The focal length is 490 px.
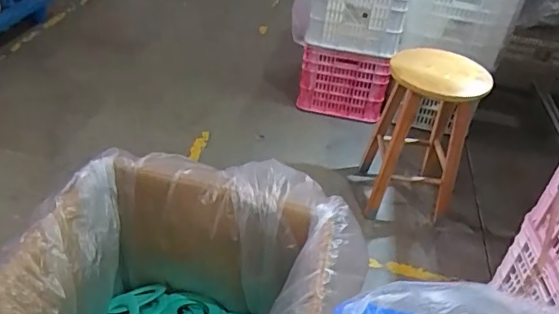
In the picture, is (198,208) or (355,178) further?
(355,178)

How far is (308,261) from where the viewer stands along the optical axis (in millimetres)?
657

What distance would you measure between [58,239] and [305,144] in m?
1.322

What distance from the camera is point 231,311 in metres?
0.884

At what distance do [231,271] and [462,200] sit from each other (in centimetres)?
112.6

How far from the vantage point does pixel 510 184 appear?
1.716 metres

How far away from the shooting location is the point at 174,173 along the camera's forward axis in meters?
0.739

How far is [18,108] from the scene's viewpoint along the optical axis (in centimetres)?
171.4

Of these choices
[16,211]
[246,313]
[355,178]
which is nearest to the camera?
[246,313]

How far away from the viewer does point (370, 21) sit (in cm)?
169.5

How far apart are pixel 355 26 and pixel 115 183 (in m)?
1.217

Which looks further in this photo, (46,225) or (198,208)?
(198,208)

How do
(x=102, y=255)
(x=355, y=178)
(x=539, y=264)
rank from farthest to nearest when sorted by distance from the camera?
(x=355, y=178) > (x=539, y=264) > (x=102, y=255)

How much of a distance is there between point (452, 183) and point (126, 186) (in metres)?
1.179

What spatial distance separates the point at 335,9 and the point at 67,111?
3.239 ft

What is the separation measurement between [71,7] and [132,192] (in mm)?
1856

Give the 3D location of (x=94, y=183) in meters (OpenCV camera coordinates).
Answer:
(-0.270, 0.039, 0.710)

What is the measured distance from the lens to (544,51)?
212.1 cm

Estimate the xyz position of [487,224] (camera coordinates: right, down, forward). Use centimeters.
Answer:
(71.5, 23.2, 168.2)

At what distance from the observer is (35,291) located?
0.594m

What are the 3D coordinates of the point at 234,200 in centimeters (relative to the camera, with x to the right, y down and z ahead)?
(-6.6, 6.5, 72.1)

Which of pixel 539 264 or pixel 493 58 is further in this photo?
pixel 493 58

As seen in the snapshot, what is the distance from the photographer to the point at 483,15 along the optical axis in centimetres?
162.0
